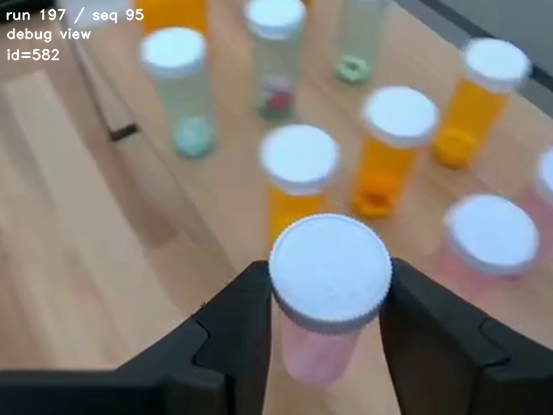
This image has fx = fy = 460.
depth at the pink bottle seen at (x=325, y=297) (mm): 91
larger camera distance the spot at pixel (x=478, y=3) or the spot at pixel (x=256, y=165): spot at pixel (x=478, y=3)
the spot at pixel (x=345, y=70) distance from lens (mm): 267
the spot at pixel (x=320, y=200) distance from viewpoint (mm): 167
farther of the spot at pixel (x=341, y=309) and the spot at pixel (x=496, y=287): spot at pixel (x=496, y=287)
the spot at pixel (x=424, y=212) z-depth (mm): 220
